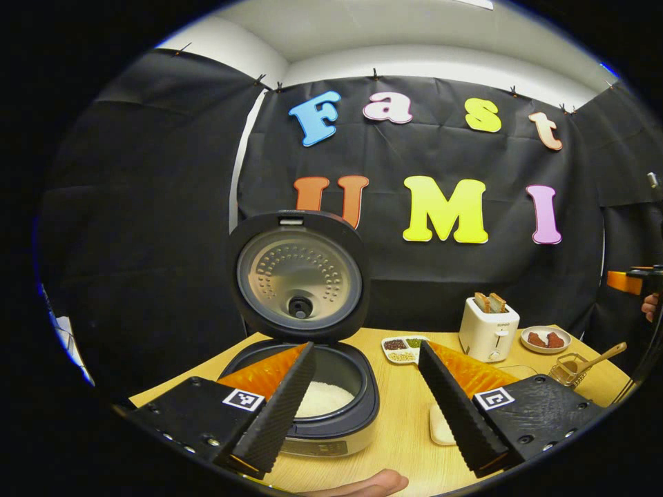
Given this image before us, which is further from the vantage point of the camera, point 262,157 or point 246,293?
point 262,157

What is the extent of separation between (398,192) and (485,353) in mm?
674

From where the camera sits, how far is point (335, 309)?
1.121 ft

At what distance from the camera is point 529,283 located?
0.580 m

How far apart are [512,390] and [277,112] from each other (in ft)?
4.174

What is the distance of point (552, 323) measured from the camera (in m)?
0.521

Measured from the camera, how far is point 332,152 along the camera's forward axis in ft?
2.768

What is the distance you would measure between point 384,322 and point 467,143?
899mm

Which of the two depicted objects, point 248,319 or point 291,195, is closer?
point 248,319

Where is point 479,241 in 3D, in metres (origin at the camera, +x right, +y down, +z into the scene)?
(0.543, -0.033, 0.684)

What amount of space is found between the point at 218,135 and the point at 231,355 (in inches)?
36.90

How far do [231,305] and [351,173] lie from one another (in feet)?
2.689

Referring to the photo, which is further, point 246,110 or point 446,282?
point 246,110

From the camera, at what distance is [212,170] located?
2.559ft

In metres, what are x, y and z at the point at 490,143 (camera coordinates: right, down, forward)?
(0.636, -0.514, 0.645)

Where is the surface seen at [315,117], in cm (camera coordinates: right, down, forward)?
(-10.5, -68.2, 85.6)

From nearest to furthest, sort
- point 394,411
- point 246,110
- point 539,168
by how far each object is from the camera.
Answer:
point 394,411 → point 539,168 → point 246,110

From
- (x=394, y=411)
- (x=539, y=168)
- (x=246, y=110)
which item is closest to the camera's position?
(x=394, y=411)

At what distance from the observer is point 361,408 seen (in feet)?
0.603

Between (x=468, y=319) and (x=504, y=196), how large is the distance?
22.44 inches

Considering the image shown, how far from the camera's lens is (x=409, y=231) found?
76.5cm

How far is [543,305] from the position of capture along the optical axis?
54.6 cm

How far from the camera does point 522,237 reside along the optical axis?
1.978ft
